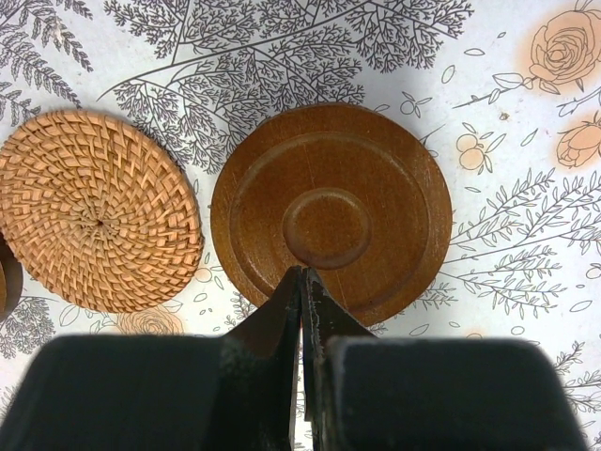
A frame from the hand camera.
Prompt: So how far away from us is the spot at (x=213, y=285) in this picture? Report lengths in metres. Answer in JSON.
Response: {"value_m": 0.195}

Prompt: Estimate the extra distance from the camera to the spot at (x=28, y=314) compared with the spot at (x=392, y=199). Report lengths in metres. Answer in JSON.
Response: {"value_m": 0.081}

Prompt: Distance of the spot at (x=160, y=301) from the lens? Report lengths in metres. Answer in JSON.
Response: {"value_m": 0.196}

